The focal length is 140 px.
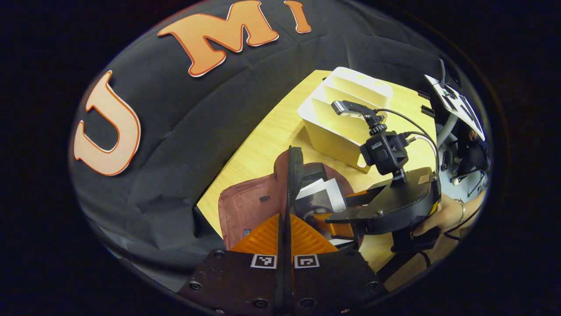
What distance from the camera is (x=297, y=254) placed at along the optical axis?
0.07m

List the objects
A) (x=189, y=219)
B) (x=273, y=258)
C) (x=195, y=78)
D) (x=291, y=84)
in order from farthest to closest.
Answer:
1. (x=291, y=84)
2. (x=189, y=219)
3. (x=195, y=78)
4. (x=273, y=258)

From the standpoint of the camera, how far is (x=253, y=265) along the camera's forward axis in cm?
5.8

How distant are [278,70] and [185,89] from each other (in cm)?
42.6

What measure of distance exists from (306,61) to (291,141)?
0.60m

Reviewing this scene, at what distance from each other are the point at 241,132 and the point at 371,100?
1.793ft

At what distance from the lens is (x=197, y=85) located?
28.8 centimetres

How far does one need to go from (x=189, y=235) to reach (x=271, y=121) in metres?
0.69

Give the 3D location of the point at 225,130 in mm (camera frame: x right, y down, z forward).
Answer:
(-204, -132, 486)

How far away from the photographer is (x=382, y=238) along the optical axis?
273mm

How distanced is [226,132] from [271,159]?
0.21 meters

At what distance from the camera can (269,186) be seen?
39.6cm

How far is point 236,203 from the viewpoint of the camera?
39.3cm

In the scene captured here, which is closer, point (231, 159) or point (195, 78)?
point (195, 78)

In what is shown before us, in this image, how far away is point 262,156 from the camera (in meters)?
0.57

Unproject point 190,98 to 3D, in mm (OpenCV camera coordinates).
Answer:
(-251, -201, 298)

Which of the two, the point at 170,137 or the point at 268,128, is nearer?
the point at 170,137

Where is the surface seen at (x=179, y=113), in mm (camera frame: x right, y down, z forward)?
(-279, -154, 298)

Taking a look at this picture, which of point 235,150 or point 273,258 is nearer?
point 273,258

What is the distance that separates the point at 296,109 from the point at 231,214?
23.27 inches

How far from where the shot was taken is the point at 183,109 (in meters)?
0.30

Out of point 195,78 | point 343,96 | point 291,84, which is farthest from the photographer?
point 291,84

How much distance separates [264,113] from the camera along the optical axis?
63.2cm
